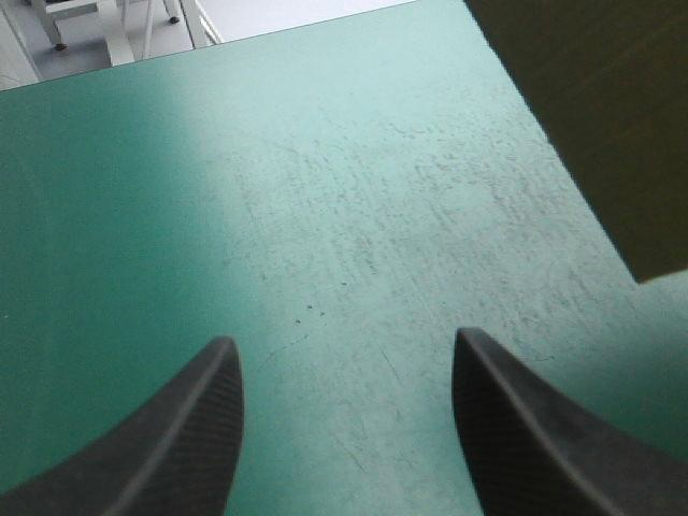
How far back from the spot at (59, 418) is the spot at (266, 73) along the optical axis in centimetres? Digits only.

26.7

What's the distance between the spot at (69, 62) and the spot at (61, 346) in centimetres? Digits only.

240.6

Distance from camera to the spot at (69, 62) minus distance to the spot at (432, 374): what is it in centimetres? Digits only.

205.9

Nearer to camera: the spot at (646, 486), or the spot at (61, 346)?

spot at (646, 486)

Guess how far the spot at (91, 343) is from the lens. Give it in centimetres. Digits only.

35.3

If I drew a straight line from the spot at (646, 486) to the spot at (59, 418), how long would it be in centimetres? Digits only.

33.5

